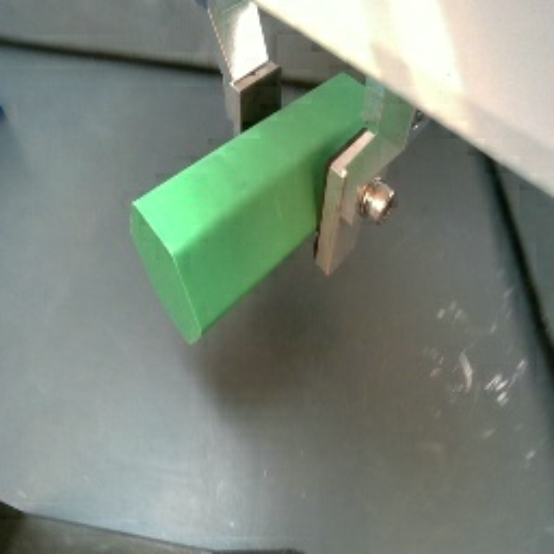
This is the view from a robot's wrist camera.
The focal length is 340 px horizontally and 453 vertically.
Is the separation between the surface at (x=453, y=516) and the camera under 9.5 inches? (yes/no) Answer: Yes
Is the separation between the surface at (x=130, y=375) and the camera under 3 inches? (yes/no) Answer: No
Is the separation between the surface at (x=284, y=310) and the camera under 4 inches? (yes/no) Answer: No
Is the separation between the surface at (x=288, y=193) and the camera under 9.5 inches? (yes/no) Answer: Yes
